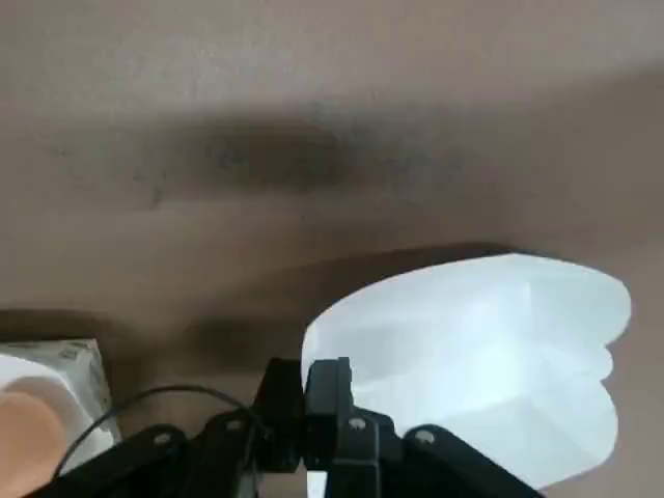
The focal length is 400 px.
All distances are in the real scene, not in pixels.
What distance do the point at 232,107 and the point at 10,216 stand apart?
9.9 cm

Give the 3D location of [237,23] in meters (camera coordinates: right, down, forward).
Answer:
(-0.037, -0.087, 0.150)

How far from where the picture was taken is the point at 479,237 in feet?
0.63

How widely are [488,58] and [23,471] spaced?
9.92 inches

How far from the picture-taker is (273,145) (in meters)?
0.17

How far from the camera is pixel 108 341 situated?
0.18m

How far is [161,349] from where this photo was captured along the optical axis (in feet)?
0.61

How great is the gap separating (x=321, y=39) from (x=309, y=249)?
86 millimetres

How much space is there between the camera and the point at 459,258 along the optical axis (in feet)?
0.64

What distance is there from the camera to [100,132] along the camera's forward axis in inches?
6.07

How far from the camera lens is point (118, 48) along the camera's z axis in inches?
5.78

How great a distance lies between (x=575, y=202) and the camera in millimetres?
195

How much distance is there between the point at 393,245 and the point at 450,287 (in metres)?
0.04

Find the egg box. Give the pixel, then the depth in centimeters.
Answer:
[74,364], 14.9 centimeters

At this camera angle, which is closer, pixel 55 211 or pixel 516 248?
pixel 55 211

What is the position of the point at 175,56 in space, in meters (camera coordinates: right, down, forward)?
(-0.060, -0.074, 0.150)

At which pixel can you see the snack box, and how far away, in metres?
(476,342), 0.208 metres

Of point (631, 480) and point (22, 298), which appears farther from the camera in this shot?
point (631, 480)
